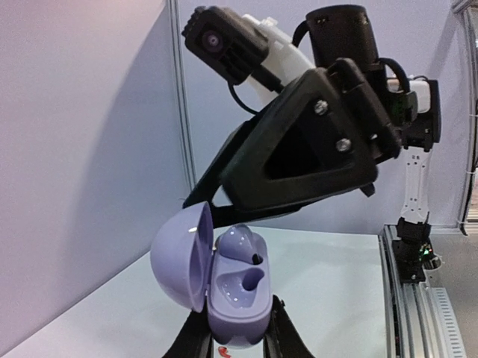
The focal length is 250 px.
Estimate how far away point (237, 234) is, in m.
0.09
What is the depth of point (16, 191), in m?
0.40
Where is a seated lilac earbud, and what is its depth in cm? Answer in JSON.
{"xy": [240, 244], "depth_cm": 8.8}
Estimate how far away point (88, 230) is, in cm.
58.4
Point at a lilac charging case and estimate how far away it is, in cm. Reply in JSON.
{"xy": [190, 270], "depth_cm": 6.5}
